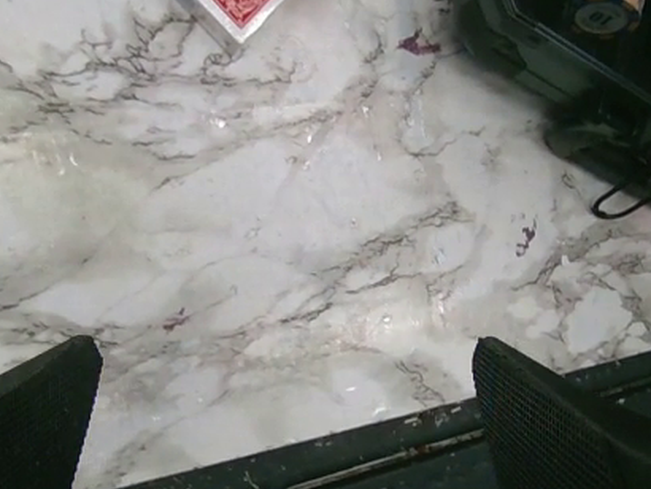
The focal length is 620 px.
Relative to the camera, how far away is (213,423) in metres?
0.312

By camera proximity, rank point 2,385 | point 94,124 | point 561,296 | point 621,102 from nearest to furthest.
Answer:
point 2,385, point 94,124, point 621,102, point 561,296

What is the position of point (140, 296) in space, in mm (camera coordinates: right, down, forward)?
(-90, 25, 298)

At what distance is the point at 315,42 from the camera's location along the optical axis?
1.094 ft

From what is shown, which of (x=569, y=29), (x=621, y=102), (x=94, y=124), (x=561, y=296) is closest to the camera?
(x=94, y=124)

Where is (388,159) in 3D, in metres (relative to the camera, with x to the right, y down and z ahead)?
(0.035, -0.047, 0.351)

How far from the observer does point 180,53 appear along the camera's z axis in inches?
12.04

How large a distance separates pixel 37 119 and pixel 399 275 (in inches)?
7.92

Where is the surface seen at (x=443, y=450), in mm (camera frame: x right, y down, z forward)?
(71, 124, 369)

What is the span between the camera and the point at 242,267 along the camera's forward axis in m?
0.318

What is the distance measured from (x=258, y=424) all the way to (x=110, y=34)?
0.206 meters

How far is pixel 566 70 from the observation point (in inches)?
12.96

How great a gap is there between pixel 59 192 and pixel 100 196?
0.018 meters

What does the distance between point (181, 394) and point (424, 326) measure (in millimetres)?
143

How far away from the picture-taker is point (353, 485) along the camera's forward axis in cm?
34.5

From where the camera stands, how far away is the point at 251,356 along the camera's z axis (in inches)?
12.60

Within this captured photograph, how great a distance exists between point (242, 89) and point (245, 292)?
0.103 metres

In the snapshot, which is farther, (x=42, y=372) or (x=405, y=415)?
(x=405, y=415)

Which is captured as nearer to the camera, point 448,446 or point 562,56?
point 562,56

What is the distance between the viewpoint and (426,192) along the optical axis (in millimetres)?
360

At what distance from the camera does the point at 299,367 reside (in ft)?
1.084

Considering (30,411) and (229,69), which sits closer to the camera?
(30,411)

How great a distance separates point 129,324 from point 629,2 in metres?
0.309
